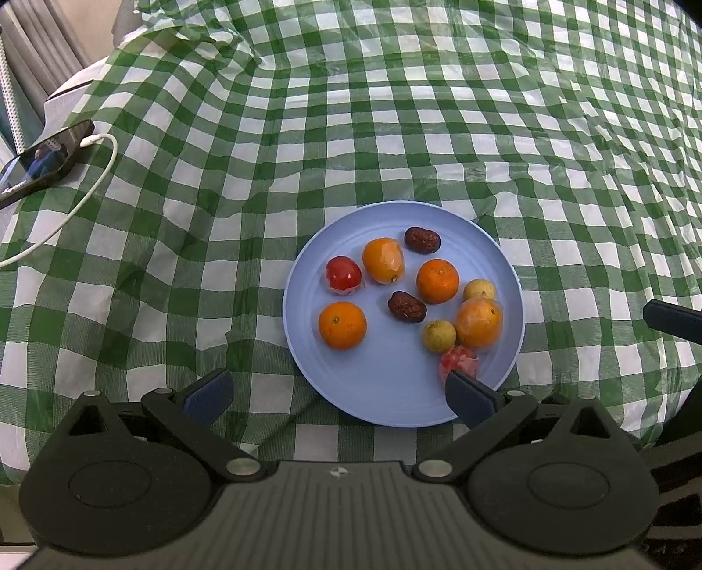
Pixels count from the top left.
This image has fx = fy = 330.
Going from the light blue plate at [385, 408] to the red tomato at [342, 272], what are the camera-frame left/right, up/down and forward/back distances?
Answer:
1.3 inches to the left; 4.1 inches up; 1.4 inches forward
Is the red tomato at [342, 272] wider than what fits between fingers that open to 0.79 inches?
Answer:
yes
